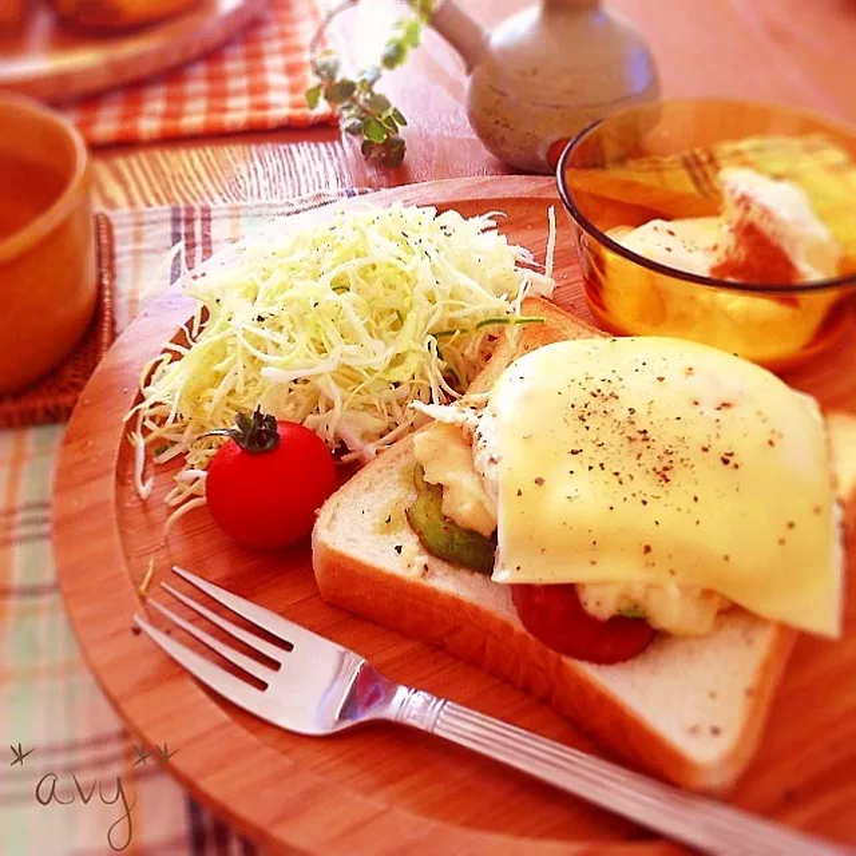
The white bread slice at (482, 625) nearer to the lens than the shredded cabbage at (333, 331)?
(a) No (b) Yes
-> b
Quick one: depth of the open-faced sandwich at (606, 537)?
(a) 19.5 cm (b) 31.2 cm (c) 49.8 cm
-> b
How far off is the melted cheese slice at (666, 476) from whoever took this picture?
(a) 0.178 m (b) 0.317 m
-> b
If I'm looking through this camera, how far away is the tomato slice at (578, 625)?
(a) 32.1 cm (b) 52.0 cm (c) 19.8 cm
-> a
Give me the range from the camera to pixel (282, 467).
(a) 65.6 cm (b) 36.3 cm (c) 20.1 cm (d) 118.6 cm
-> b
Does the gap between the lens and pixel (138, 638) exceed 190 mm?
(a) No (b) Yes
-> b
